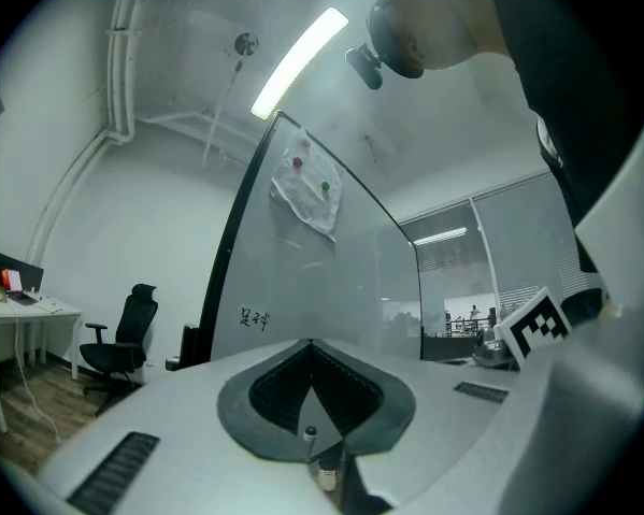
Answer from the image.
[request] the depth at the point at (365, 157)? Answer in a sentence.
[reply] I'd say 241.0 cm.
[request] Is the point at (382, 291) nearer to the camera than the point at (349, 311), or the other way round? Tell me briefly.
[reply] Should be the point at (349, 311).
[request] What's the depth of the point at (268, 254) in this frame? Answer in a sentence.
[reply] It's roughly 26.8 cm from the lens.
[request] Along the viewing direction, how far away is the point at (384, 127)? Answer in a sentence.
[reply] I'd say 191.2 cm.
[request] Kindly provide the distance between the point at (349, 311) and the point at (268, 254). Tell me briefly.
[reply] Looks like 25.9 cm.
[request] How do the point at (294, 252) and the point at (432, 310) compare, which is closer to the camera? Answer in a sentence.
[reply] The point at (294, 252) is closer.
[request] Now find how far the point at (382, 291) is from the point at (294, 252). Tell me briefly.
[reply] ~40.2 cm
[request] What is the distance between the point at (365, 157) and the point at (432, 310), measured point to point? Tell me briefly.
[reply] Somewhere around 243.2 cm.
